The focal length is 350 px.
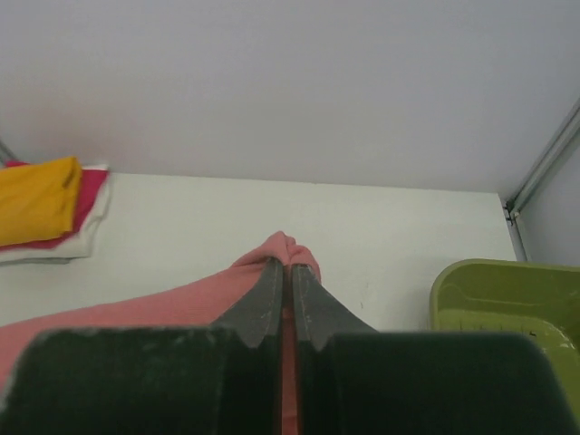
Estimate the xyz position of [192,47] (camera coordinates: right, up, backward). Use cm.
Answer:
(-16.4, 29.0, -58.3)

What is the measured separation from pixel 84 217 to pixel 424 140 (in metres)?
0.709

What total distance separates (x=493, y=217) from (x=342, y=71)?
441 mm

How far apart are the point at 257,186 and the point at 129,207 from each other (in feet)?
0.980

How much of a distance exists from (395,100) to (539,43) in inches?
8.36

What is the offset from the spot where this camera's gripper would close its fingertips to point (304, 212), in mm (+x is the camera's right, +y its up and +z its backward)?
(29, 39, -620)

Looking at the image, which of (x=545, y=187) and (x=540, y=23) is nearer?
(x=540, y=23)

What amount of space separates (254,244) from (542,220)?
1.911 feet

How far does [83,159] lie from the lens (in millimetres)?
857

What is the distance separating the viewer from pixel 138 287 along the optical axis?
0.685m

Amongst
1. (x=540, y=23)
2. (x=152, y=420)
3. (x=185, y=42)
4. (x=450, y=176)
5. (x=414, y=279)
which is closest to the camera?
(x=152, y=420)

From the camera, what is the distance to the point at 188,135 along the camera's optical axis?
2.451 feet

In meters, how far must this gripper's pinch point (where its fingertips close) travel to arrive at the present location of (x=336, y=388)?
0.118

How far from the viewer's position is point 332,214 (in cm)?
76.2

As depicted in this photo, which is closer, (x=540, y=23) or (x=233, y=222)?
(x=540, y=23)

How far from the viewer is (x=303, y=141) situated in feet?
2.372

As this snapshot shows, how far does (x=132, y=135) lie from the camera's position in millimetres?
768

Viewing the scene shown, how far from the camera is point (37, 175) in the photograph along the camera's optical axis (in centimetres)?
72.9

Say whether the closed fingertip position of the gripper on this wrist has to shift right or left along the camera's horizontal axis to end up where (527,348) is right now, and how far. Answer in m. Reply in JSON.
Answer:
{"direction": "right", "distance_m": 0.024}

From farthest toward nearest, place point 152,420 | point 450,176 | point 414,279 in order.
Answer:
point 450,176
point 414,279
point 152,420

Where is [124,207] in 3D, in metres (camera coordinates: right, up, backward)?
(-0.382, 0.033, -0.808)

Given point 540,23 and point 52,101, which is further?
point 52,101

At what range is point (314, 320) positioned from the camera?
0.080 metres

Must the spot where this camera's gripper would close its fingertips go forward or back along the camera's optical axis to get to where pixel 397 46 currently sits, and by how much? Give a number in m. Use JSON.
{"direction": "forward", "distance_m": 0.389}

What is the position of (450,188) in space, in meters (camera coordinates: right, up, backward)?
(0.353, 0.076, -0.778)

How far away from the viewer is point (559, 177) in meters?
0.659

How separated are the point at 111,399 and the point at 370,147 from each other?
2.373ft
